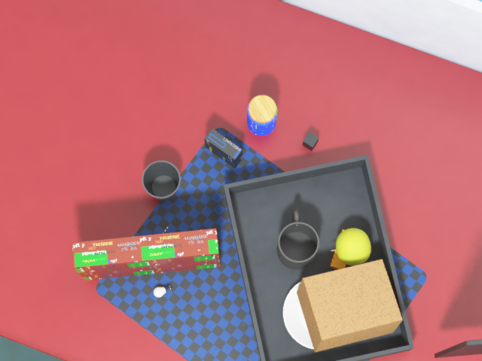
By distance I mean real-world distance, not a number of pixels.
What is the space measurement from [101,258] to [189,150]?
359 mm

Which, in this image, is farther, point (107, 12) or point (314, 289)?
point (107, 12)

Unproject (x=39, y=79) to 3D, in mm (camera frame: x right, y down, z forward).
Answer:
(-428, -215, 2608)

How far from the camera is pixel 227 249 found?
2534mm

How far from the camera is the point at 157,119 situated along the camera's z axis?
259.0 centimetres

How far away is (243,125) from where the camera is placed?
2.587 meters

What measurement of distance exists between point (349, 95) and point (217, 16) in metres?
0.331

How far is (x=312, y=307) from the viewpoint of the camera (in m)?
2.369

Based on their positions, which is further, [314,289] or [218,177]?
[218,177]

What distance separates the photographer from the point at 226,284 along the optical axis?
8.264ft

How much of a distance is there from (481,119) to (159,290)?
76.6 centimetres

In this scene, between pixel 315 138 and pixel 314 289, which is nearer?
pixel 314 289

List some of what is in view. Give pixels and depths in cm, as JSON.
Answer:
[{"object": "box", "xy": [349, 305], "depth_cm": 237.8}]

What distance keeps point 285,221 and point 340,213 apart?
0.115 meters

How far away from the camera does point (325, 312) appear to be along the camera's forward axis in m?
2.368

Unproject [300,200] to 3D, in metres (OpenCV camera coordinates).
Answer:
(0.123, 0.041, 2.551)

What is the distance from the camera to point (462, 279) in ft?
8.270

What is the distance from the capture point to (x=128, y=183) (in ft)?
8.408
